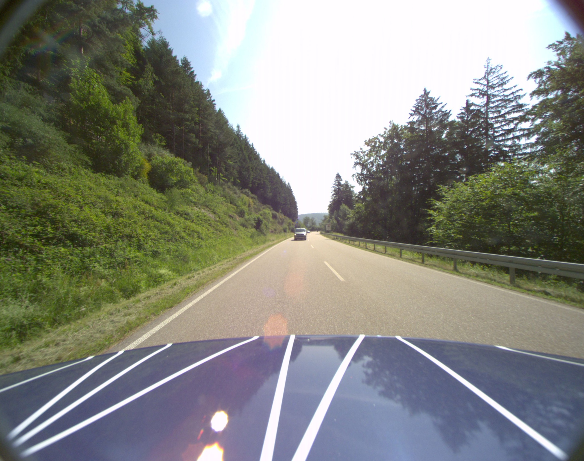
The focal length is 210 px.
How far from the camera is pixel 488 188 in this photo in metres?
12.5

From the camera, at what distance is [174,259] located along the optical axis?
9849 millimetres

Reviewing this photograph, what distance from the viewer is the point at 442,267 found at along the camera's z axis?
876 centimetres

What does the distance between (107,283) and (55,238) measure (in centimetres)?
215

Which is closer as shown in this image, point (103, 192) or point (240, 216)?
point (103, 192)

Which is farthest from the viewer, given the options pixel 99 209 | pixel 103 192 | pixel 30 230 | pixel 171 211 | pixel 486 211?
pixel 171 211

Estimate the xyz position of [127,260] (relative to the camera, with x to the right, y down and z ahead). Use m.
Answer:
(-5.72, 0.96, 7.07)

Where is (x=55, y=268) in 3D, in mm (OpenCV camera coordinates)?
(-6184, 933, 5350)

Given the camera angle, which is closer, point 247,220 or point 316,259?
point 316,259

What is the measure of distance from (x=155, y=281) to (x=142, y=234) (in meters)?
3.32

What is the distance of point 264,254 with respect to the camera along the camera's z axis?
14.8 metres

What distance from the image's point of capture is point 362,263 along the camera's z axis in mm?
10178

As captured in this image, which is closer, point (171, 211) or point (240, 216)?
point (171, 211)

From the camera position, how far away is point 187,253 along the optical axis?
37.2 ft

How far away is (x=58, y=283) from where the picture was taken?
16.2 ft

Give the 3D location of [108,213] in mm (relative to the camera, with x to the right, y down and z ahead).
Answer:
(-7974, -829, 8866)

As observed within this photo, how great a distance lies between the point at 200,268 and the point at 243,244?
9.36 m

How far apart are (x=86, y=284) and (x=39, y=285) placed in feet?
2.68

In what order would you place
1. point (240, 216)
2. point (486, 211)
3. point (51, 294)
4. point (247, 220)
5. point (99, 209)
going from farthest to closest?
point (240, 216) > point (247, 220) > point (486, 211) > point (99, 209) > point (51, 294)

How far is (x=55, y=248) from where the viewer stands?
616 centimetres

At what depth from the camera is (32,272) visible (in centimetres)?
491

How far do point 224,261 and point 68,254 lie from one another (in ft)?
25.1

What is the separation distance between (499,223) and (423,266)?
27.0 ft
